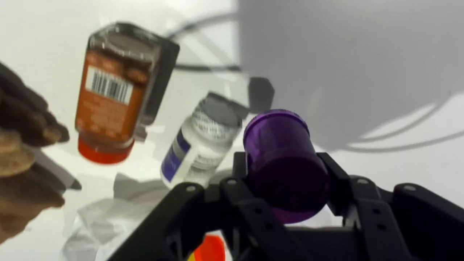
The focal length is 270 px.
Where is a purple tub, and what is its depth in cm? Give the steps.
Location: (279, 137)
Opposite edges: (259, 115), (305, 219)
Span in pixels = √((305 - 259)² + (219 - 115)²) = 114 px
True span ≈ 6.9 cm
Depth = focal length · true span / span in pixels = 270 · 6.9 / 114 = 16.3 cm
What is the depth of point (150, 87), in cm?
19.6
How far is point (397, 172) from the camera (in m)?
0.29
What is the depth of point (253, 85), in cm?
22.5
